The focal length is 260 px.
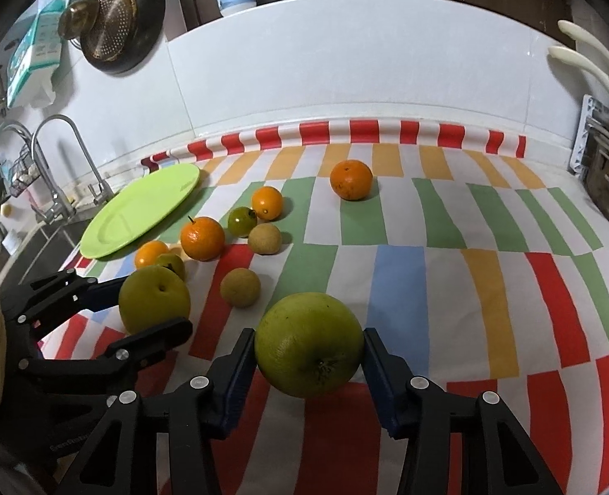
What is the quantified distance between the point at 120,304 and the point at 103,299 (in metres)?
0.028

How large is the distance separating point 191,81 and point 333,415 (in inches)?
19.20

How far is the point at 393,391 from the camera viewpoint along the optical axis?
66 mm

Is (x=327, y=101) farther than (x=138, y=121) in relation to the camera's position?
No

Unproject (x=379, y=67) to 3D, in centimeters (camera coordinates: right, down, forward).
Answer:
(10.6, -26.3, 29.0)

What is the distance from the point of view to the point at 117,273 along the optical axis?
232 millimetres

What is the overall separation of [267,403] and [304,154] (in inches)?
12.77

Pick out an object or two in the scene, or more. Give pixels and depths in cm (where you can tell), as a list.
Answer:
- strainer [111, 26]
- striped cloth [396, 278]: 17.2 cm
- large round green fruit [309, 345]: 8.9 cm
- lone orange [351, 179]: 23.0 cm
- pear [154, 299]: 12.4 cm

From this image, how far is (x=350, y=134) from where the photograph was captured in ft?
1.156

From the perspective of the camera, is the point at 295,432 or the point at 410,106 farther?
the point at 410,106

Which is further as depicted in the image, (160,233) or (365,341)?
(160,233)

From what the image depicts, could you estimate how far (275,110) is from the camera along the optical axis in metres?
0.369

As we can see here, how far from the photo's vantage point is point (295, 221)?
0.238 m

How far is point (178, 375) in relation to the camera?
5.52 inches

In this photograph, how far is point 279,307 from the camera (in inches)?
4.14

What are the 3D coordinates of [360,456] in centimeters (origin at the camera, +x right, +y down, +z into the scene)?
(2.8, 10.3, 9.3)

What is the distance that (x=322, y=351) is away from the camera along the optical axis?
0.089 metres

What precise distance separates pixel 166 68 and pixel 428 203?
1.537ft
